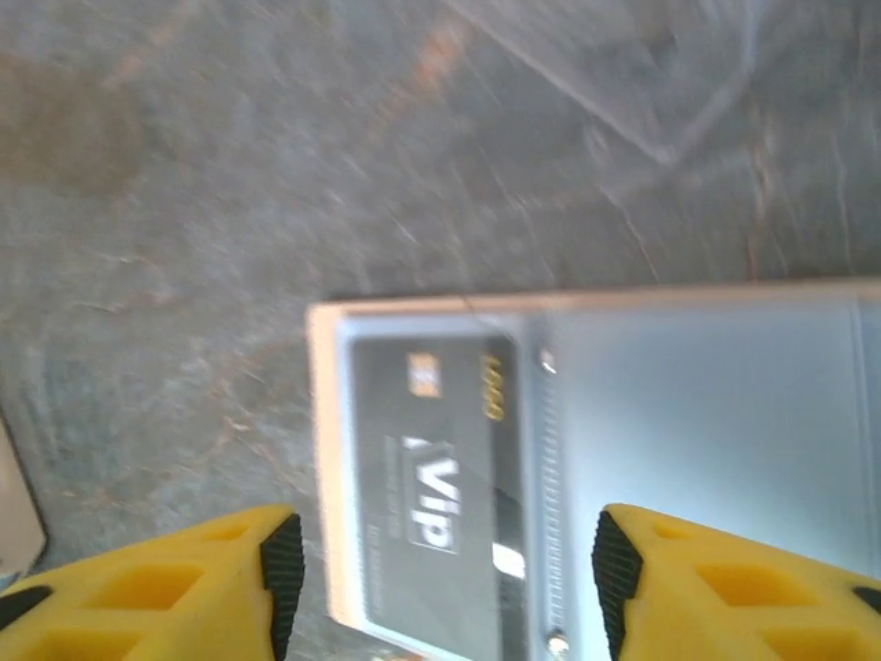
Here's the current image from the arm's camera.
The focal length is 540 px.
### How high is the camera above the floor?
12.4 cm.

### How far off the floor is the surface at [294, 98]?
0.0 cm.

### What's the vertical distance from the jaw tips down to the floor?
4.9 cm.

